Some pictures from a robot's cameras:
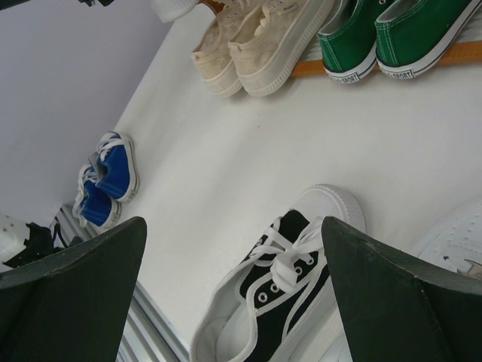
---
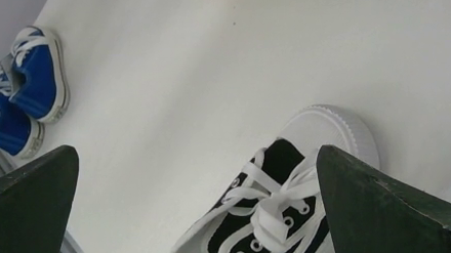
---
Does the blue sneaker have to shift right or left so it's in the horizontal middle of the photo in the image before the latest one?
right
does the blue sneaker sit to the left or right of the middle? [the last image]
left
